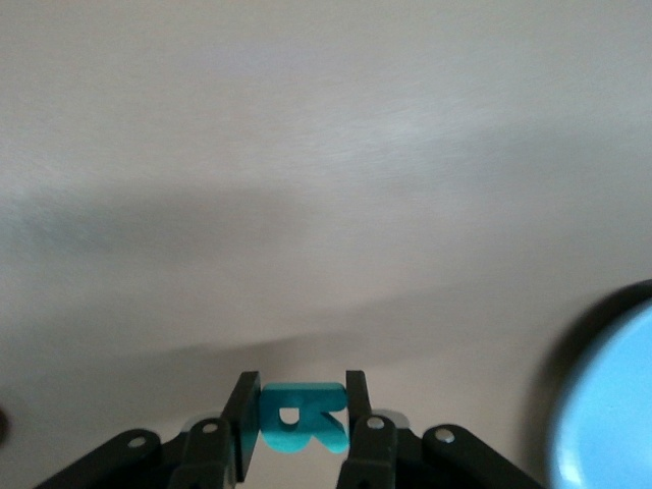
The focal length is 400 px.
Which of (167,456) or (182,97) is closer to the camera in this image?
(167,456)

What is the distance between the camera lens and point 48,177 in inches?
7.11

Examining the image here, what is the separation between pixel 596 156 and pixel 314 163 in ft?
0.537

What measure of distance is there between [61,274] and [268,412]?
12.3 centimetres

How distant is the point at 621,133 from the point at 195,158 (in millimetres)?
237

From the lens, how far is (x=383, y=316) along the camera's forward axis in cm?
21.9

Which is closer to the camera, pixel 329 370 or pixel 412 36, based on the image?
pixel 412 36

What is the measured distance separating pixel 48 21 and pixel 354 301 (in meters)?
0.192

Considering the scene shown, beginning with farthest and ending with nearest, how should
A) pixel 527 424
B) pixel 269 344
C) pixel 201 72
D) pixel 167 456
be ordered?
pixel 527 424, pixel 269 344, pixel 201 72, pixel 167 456

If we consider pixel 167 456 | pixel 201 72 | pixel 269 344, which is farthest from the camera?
pixel 269 344

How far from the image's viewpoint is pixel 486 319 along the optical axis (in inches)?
9.03

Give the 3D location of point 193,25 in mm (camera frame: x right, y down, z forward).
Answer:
(-62, -102, 181)

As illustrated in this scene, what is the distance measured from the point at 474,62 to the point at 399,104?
0.046 metres

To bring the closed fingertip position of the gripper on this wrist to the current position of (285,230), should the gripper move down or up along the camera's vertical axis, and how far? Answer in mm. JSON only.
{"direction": "up", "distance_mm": 68}

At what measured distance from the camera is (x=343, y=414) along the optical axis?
169 mm

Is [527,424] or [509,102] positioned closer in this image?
[509,102]

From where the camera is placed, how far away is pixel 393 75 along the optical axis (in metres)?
0.199

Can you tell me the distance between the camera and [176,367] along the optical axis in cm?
20.4

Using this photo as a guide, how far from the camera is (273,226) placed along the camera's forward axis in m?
0.201

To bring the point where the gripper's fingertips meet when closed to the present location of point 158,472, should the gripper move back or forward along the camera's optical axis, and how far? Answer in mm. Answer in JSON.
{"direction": "back", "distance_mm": 60}

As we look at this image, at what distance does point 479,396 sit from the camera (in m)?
0.237

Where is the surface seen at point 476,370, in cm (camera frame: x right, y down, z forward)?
(8.8, 7.4, 23.3)

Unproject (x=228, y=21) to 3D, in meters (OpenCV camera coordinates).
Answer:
(-0.046, -0.105, 0.183)

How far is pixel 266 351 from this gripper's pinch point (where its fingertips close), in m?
0.052

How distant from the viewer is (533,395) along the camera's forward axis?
0.796 ft

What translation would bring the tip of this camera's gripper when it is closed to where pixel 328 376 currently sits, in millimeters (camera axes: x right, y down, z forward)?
(11, 13, 55)

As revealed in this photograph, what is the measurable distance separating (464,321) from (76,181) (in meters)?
0.214
